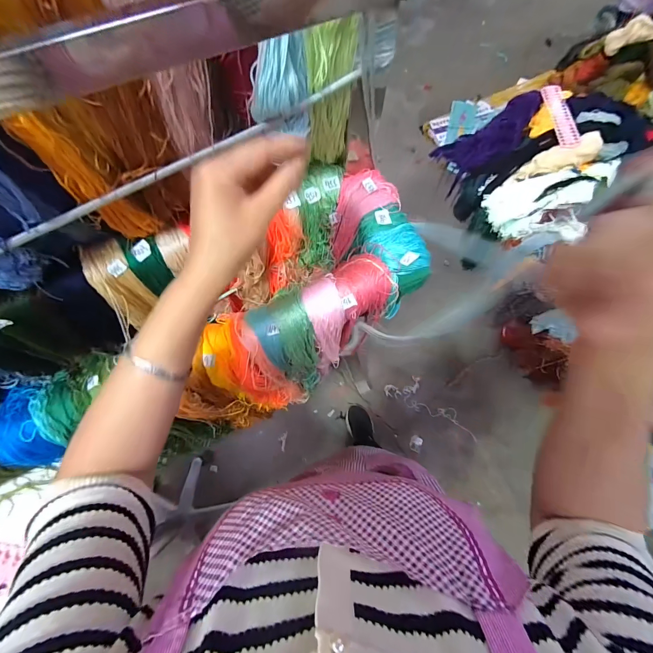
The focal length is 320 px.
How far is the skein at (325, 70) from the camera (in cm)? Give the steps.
Edges: (332, 20), (321, 163)
Physical span ≈ 15.8 cm
Span in pixels = √((332 - 321)² + (163 - 20)²) = 143 px
Distance = focal length × physical span / span in pixels = 320 × 15.8 / 143 = 35.4 cm
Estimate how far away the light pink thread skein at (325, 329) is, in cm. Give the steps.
Edges: (315, 279), (336, 365)
Physical span ≈ 15.9 cm
Span in pixels = √((336 - 315)² + (365 - 279)²) = 89 px
Distance = focal length × physical span / span in pixels = 320 × 15.9 / 89 = 57.2 cm
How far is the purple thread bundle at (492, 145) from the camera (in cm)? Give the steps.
Edges: (434, 158), (539, 91)
Physical span ≈ 42.4 cm
Span in pixels = √((539 - 434)² + (158 - 91)²) = 125 px
Distance = focal length × physical span / span in pixels = 320 × 42.4 / 125 = 108.5 cm
